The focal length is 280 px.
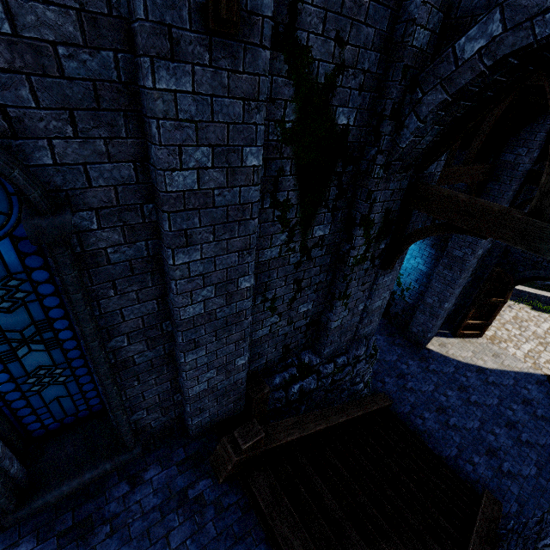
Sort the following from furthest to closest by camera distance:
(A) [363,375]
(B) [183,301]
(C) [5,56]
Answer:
(A) [363,375], (B) [183,301], (C) [5,56]

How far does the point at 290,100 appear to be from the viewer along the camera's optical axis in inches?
115

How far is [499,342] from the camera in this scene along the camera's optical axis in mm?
12016

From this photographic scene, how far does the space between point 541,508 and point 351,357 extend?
6.25 metres

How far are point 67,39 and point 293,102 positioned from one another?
1965 millimetres

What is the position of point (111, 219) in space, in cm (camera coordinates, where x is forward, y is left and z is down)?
(251, 149, -51)

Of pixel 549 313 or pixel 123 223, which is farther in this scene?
pixel 549 313

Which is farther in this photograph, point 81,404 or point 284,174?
point 81,404

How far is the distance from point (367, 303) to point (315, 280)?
5.86 ft

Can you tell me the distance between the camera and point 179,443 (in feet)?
14.9

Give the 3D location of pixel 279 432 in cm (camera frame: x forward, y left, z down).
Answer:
(470, -8, 270)

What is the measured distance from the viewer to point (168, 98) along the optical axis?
2.06 metres

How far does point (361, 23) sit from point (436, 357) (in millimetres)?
11292

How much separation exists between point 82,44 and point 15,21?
33cm

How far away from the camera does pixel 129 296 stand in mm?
2986

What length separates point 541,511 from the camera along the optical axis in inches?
269

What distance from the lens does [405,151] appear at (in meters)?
3.81

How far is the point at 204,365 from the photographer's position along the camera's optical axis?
384 cm

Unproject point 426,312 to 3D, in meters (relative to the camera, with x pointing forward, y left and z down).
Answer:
(10.47, -5.77, 1.42)

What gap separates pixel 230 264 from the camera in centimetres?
320

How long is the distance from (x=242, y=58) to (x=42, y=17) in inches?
51.1

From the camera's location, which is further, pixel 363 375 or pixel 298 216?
pixel 363 375

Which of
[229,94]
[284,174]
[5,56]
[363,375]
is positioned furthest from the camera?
[363,375]
